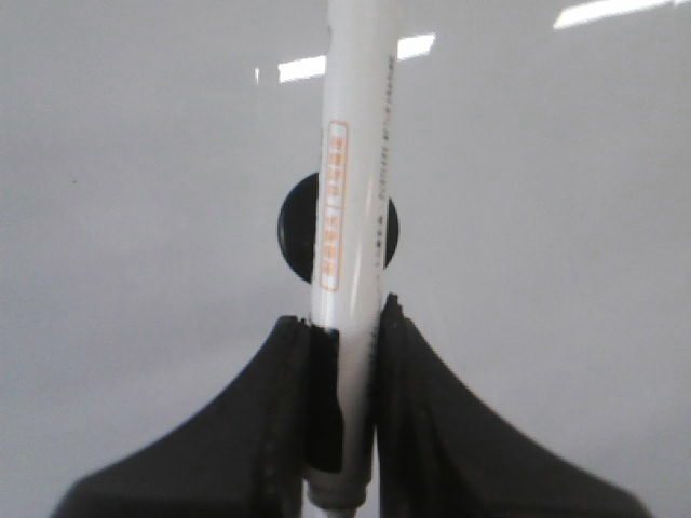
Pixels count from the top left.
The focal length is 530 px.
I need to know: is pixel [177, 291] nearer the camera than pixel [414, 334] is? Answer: no
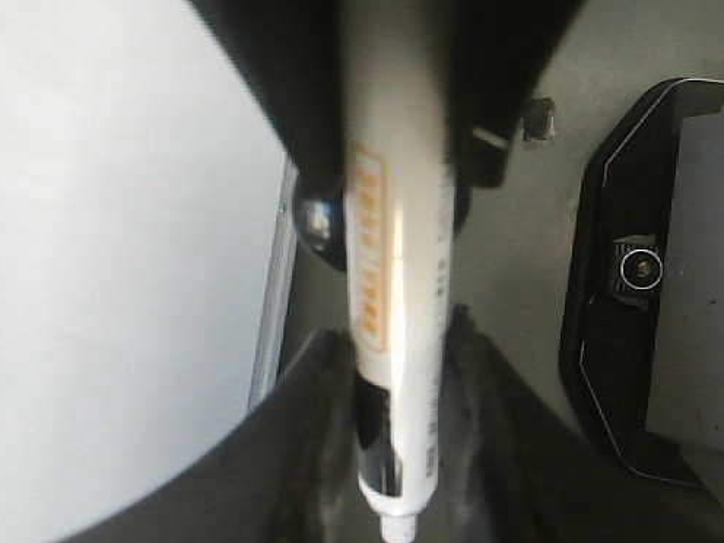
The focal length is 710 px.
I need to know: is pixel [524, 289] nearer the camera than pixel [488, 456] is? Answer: no
